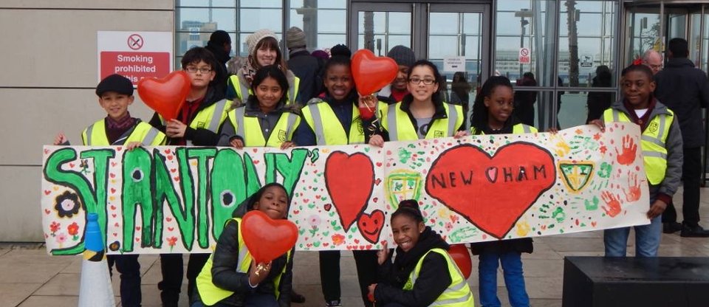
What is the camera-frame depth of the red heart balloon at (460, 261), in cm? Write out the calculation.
Edge pixels: (450, 245), (470, 276)
Actual span across the view ≈ 23.3 cm
Span in pixels = sqrt((470 - 450)^2 + (276 - 245)^2) = 37 px
Focal length ≈ 790 px
Depth = focal length * actual span / span in pixels = 790 * 23.3 / 37 = 497.5 cm
